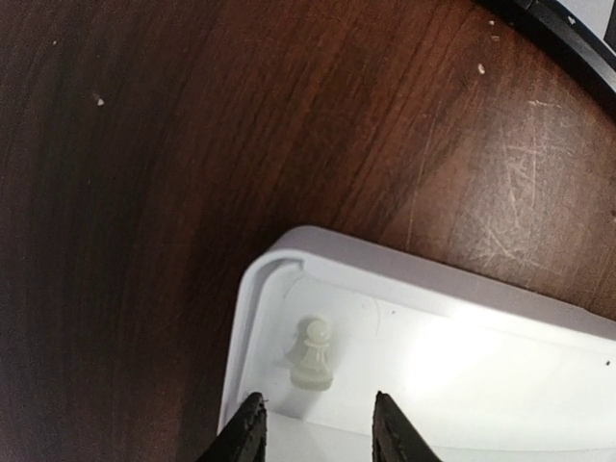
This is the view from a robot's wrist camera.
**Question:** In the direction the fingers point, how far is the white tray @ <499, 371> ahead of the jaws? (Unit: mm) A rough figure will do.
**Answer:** Roughly 20 millimeters.

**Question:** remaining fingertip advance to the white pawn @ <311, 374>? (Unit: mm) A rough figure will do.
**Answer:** About 25 millimeters, forward only.

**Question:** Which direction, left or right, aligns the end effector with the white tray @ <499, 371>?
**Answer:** For the white tray @ <499, 371>, it's right.

